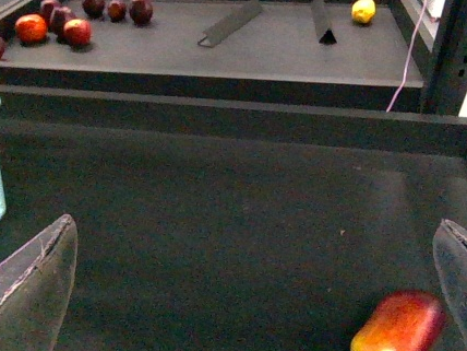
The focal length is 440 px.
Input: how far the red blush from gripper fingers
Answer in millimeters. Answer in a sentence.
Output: It's 428 mm.
